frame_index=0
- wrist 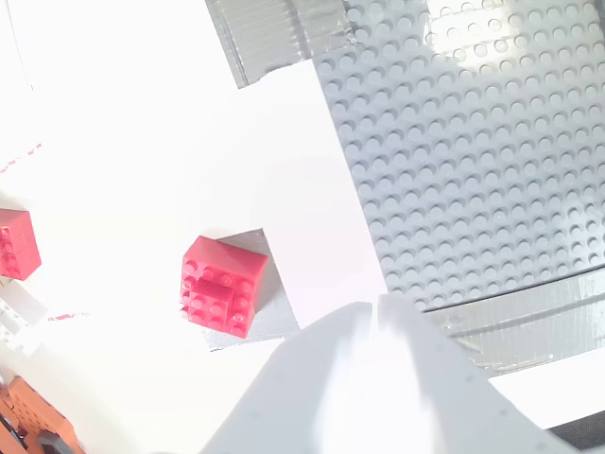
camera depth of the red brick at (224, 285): 20 cm
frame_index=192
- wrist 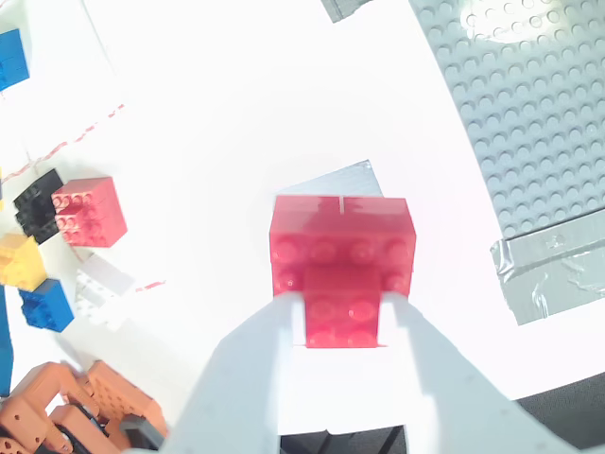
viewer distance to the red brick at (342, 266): 12 cm
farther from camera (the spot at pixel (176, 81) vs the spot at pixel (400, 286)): the spot at pixel (176, 81)
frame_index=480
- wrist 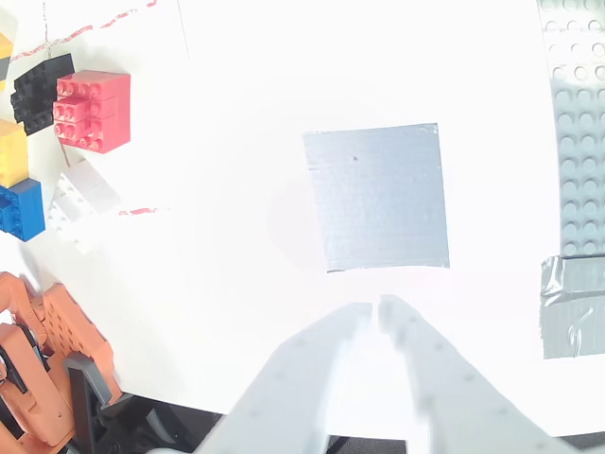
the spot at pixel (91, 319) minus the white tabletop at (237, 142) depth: 8 cm
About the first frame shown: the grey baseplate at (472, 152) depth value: 19 cm
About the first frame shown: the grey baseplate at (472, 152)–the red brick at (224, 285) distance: 11 cm
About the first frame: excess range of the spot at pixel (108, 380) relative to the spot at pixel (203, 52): 8 cm
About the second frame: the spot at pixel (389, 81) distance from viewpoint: 20 cm
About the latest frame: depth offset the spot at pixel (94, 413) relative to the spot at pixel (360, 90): 10 cm
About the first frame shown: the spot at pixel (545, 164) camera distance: 18 cm
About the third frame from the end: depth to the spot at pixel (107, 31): 19 cm
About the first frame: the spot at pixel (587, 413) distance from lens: 23 cm
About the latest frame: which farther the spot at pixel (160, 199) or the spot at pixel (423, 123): the spot at pixel (160, 199)
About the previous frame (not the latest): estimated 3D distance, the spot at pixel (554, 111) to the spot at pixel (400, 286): 12 cm
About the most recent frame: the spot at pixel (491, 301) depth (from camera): 20 cm
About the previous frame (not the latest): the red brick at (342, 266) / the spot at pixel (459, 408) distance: 5 cm
